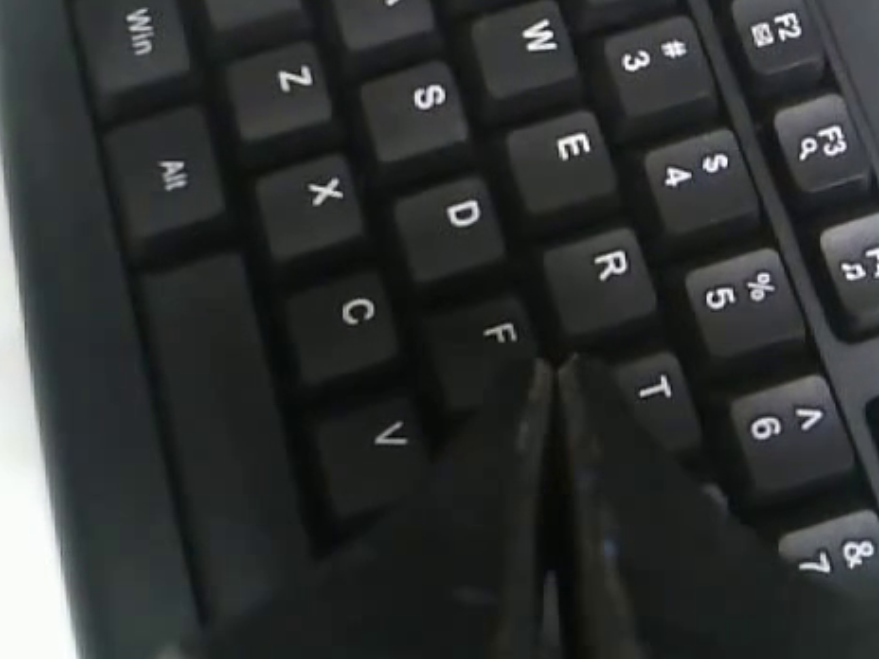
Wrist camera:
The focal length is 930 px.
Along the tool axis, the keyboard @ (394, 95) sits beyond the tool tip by 3.7 cm.
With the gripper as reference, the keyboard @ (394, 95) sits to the left.
